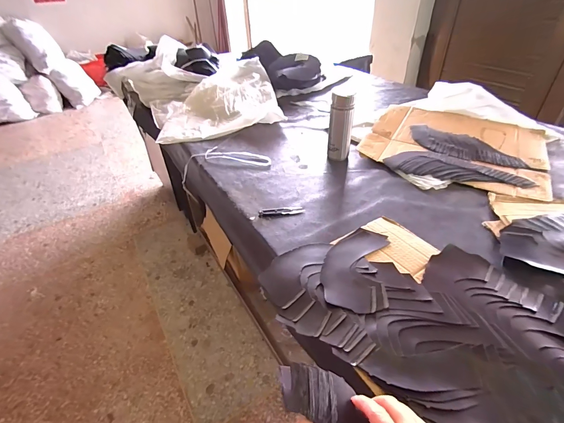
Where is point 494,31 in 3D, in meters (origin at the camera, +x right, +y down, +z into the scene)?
(1.281, -1.088, 1.801)

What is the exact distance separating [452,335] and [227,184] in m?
0.576

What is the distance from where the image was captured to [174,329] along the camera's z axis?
1.267 m

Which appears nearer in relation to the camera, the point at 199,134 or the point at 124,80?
the point at 199,134

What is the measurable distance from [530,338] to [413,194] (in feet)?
1.217

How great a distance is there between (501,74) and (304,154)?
5.664ft

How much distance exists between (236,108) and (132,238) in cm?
102.6

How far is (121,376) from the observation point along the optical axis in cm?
114.4

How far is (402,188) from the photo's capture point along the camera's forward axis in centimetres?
73.5

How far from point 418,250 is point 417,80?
85.68 inches

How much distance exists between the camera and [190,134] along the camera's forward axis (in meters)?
1.012

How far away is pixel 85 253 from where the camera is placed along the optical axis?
1633 millimetres

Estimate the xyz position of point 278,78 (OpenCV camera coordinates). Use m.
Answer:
(-0.015, -0.559, 1.256)

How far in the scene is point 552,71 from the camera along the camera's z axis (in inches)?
63.68

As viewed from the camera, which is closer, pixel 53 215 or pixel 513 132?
pixel 513 132

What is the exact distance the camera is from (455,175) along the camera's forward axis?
0.751 metres

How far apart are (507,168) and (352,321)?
2.122ft

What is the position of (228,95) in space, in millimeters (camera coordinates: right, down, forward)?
(-211, -456, 1169)

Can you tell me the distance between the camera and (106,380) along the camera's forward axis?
1133 millimetres

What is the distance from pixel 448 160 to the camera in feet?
2.675

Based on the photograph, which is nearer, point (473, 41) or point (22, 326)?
point (22, 326)

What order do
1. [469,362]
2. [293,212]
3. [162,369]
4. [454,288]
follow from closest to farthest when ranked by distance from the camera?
[469,362] < [454,288] < [293,212] < [162,369]

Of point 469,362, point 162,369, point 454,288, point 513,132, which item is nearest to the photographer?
point 469,362
